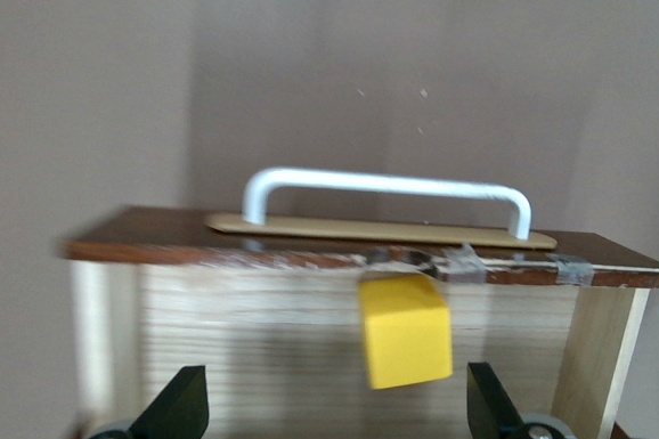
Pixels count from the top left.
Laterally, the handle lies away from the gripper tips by 42 mm to the left.
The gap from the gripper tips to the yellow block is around 75 mm.
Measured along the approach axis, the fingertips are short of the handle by 82 mm.
